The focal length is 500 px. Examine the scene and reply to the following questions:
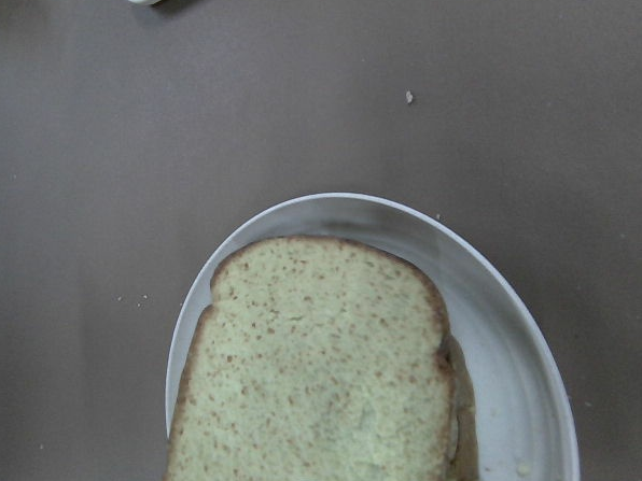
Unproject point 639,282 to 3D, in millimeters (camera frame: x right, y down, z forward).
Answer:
(113, 15, 177)

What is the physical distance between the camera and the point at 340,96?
25.4 centimetres

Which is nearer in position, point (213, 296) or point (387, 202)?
point (387, 202)

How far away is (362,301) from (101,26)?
323mm

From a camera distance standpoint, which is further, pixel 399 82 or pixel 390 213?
pixel 399 82

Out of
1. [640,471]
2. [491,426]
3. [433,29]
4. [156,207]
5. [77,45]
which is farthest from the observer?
[77,45]

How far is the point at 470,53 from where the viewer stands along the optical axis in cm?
21.7

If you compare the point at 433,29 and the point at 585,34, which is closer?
the point at 585,34

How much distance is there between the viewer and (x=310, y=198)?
0.745ft

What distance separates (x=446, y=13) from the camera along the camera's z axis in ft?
0.737

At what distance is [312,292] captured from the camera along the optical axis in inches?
8.24

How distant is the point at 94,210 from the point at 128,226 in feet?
0.150

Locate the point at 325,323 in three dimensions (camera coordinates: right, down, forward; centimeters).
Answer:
(0.2, 3.4, 20.5)

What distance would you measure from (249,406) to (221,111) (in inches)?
6.98

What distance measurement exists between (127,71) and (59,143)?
9.8cm

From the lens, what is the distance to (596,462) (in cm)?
18.0

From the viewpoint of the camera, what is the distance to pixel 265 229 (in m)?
0.248

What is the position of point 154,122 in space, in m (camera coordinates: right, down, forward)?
(-0.113, -0.081, 0.339)

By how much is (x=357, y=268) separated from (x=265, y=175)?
0.101m

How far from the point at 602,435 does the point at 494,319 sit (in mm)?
55

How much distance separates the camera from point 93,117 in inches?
15.05

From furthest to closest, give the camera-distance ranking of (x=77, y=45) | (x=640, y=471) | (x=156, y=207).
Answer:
(x=77, y=45), (x=156, y=207), (x=640, y=471)

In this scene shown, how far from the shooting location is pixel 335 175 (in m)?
0.253
